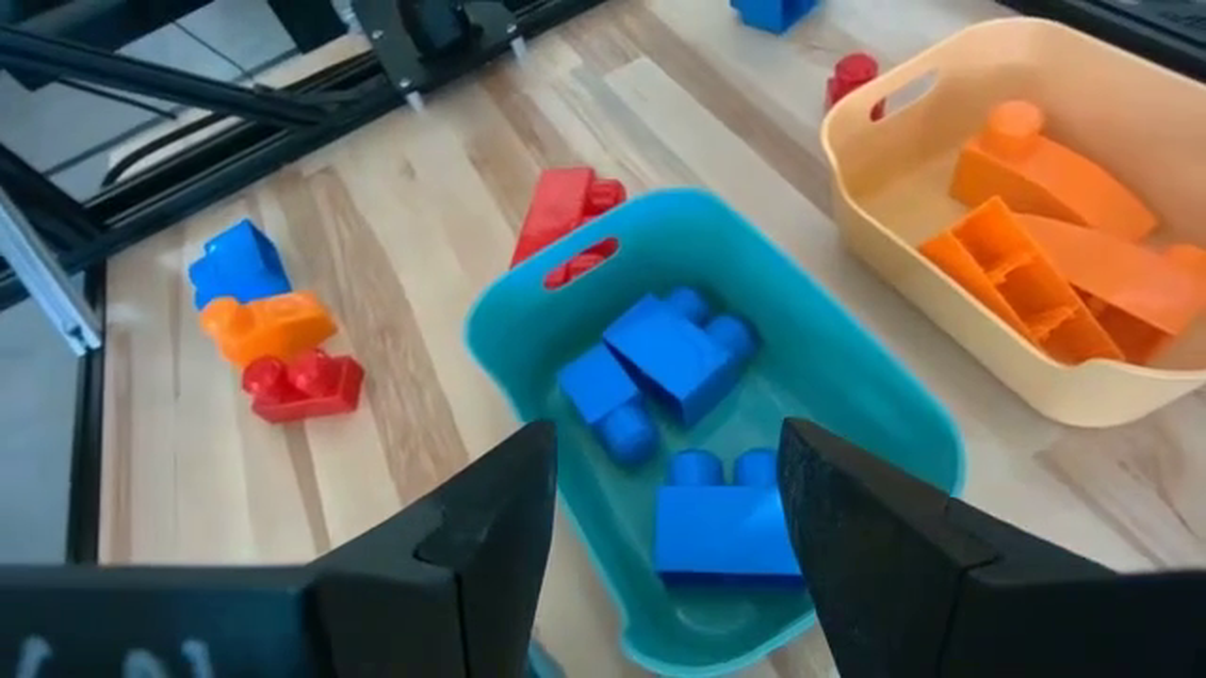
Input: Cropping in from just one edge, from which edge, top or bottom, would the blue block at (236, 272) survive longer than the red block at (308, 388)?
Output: Bottom.
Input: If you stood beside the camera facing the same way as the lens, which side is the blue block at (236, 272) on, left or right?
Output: Left.
